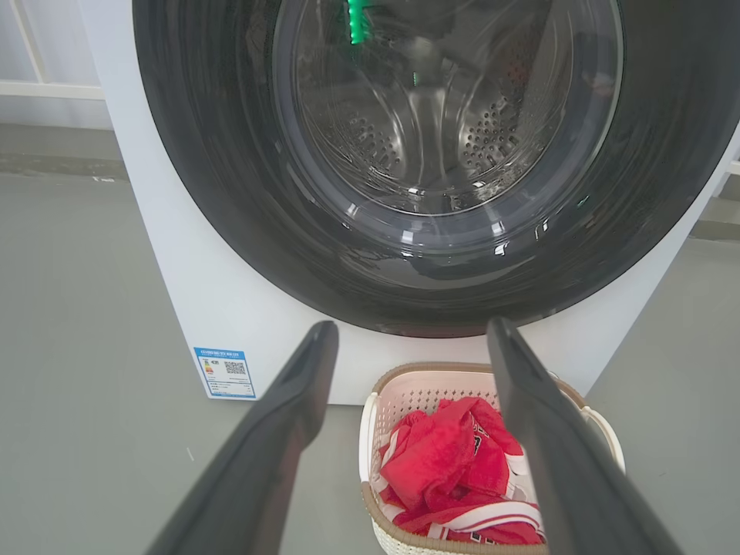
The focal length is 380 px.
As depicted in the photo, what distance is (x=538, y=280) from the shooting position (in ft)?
1.307

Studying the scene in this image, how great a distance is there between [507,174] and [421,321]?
191 mm

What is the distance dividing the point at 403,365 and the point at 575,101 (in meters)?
0.380

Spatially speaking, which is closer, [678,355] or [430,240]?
[430,240]

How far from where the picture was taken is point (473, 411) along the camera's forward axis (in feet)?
1.508

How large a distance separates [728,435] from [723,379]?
161 mm

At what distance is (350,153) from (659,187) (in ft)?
1.009

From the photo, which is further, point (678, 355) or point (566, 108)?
point (678, 355)

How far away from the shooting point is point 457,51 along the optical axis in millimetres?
336

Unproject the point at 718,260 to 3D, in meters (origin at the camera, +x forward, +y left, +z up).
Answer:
(1.103, -1.169, 0.062)

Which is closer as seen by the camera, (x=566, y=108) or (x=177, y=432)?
(x=566, y=108)

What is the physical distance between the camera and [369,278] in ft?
1.380

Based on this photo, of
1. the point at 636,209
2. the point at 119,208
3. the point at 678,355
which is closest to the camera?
the point at 636,209

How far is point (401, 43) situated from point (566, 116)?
0.169 m

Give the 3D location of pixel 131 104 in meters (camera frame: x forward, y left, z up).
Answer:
(0.369, 0.218, 0.160)

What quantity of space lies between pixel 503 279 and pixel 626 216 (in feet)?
0.447

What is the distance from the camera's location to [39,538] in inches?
19.34

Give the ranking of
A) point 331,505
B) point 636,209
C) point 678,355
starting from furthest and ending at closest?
1. point 678,355
2. point 331,505
3. point 636,209

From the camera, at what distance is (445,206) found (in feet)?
1.395

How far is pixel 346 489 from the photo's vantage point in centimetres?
54.1

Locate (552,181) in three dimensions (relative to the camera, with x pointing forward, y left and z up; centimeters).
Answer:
(38.0, -19.4, 10.3)

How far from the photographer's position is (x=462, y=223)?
0.427 meters

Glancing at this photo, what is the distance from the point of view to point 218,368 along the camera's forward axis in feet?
1.947
